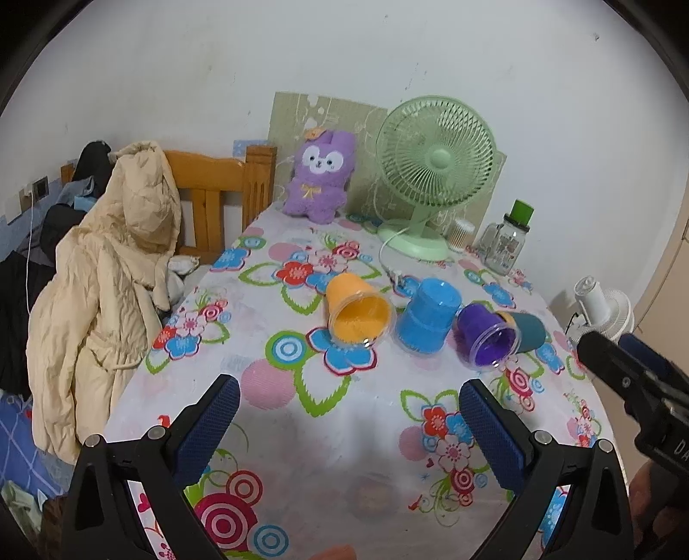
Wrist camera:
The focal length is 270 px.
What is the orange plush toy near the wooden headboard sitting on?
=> The plush toy is purple, not orange, and it is sitting on the flower-patterned cover.
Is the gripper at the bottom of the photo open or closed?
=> The gripper is open, with its two fingers spread wide apart.
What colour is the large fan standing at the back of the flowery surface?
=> Light green
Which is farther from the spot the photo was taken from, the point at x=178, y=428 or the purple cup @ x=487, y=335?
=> It would be the purple cup @ x=487, y=335.
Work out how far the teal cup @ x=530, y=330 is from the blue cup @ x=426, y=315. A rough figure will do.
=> Just about 19 centimeters.
